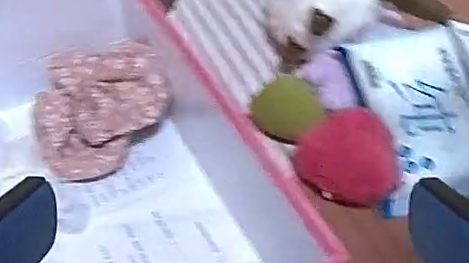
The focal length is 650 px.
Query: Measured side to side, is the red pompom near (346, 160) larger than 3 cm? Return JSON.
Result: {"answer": true}
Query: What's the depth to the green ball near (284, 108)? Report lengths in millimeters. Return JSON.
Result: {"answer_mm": 413}
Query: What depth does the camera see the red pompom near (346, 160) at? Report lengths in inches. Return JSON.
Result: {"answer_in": 14.4}
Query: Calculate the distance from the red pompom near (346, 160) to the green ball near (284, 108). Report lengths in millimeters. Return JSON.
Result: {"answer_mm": 62}
